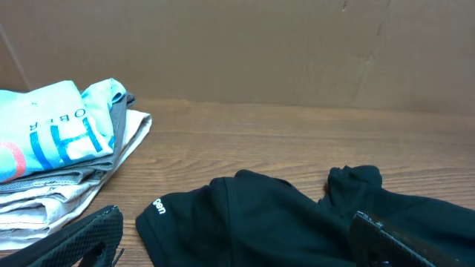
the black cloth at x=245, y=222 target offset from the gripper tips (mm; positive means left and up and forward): [-7, -91, +86]
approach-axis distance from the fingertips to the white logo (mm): 144
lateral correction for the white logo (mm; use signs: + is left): +93
